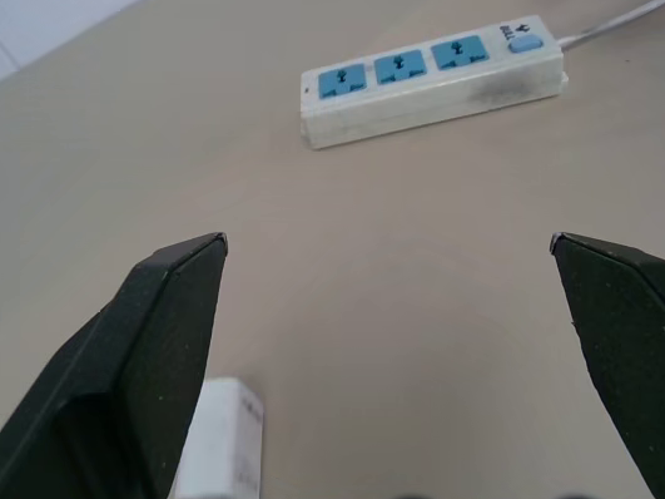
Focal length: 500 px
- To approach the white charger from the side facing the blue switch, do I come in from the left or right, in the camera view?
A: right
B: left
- A
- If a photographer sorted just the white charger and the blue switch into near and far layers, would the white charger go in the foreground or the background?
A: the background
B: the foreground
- B
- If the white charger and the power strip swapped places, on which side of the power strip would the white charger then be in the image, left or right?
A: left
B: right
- B
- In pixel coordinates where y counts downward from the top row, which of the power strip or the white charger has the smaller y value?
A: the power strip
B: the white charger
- A
